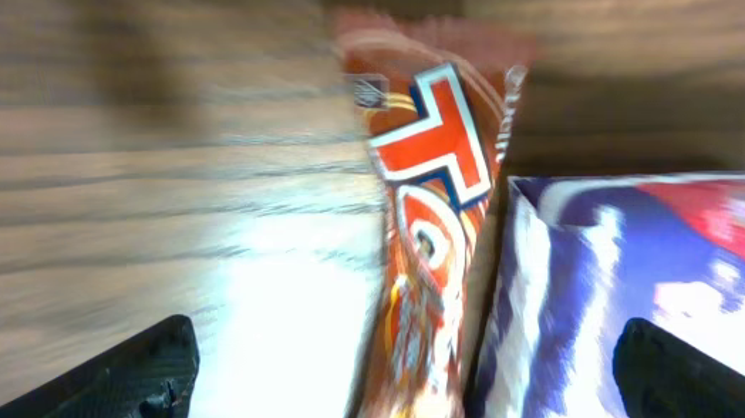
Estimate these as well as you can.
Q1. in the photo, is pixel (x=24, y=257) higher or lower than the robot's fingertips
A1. Higher

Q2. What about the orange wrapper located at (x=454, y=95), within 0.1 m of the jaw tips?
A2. Yes

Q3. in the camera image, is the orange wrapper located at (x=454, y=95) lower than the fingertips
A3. No

